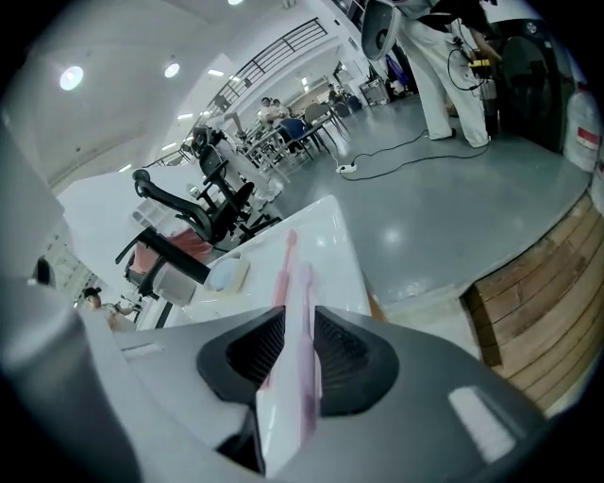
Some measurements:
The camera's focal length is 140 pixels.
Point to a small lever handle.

can't see any small lever handle

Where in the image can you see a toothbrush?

(x=283, y=282)

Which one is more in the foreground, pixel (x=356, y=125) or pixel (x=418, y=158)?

pixel (x=418, y=158)

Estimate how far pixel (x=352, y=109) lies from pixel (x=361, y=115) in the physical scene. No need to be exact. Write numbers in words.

one hundred fifty-five centimetres

